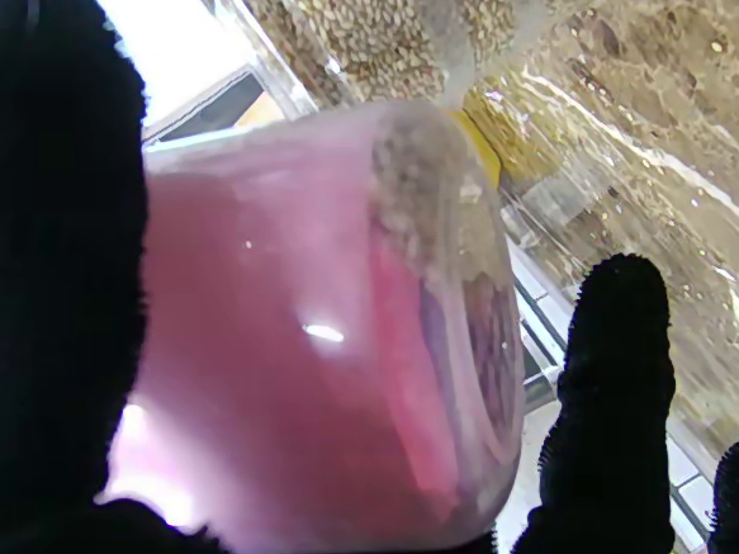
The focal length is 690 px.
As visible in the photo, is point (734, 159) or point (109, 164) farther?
point (734, 159)

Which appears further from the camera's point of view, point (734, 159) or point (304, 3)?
point (734, 159)

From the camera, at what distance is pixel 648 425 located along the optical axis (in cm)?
12.0

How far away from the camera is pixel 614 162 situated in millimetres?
261

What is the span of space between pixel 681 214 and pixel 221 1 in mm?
173

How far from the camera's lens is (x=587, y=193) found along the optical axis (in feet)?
1.025

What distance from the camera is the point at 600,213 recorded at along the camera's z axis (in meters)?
0.316

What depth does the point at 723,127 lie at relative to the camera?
0.177m

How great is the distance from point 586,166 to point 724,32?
0.140 meters

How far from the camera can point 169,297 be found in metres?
0.086

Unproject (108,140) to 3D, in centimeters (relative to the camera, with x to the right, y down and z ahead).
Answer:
(-2.4, -1.3, 6.3)

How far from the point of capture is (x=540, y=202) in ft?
1.316

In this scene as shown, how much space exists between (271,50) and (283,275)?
0.063 m

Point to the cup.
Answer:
[321,326]

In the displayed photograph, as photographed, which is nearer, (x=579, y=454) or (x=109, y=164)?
(x=109, y=164)

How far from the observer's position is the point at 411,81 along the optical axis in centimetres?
14.0

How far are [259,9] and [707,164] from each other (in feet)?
0.449

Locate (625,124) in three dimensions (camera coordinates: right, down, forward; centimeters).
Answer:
(8.5, -5.0, 23.0)
